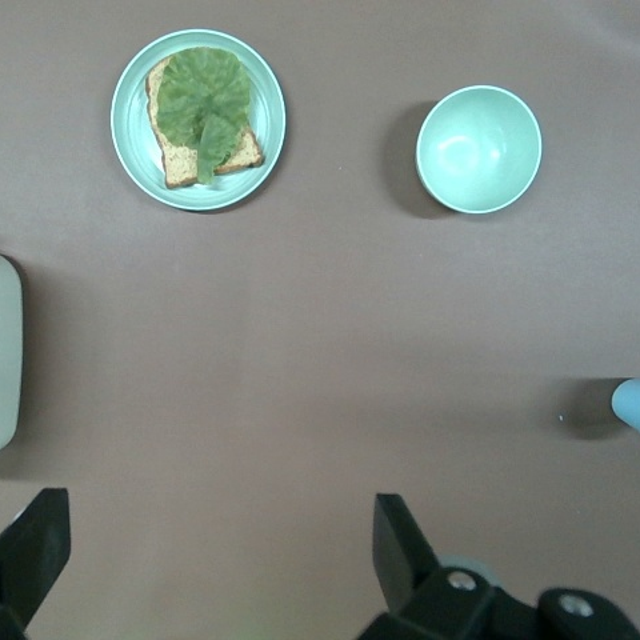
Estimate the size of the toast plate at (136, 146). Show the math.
Physical size ≈ 20.0 cm
Endpoints: (198, 30), (198, 210)
Apparent size = 210 − 30 = 180 px
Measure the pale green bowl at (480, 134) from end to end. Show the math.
Physical size ≈ 13.5 cm
Endpoints: (478, 86), (478, 212)
Apparent size = 212 − 86 = 126 px
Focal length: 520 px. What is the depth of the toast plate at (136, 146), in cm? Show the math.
Distance = focal length × physical size / apparent size = 520 × 20.0 / 180 = 57.8 cm
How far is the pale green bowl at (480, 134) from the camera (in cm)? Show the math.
Distance = focal length × physical size / apparent size = 520 × 13.5 / 126 = 55.7 cm
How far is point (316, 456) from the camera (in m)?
0.656
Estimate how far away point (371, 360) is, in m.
0.640
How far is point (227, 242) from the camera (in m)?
0.625
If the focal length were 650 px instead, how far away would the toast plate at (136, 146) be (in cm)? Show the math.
Distance = focal length × physical size / apparent size = 650 × 20.0 / 180 = 72.2 cm
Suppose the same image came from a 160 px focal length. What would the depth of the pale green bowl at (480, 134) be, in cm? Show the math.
Distance = focal length × physical size / apparent size = 160 × 13.5 / 126 = 17.1 cm
